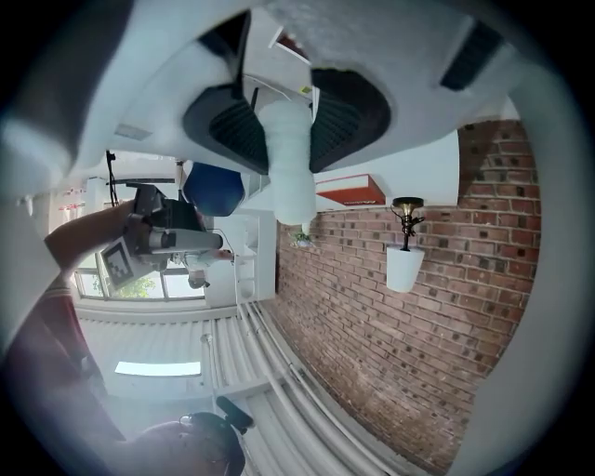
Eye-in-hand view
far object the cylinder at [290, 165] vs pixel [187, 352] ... Pixel [187, 352].
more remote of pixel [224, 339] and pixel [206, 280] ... Pixel [206, 280].
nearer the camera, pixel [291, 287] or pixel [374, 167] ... Pixel [374, 167].
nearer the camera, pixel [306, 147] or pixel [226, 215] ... Pixel [306, 147].
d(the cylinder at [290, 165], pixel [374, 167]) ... 29 cm.
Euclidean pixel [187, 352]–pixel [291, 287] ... 211 cm.
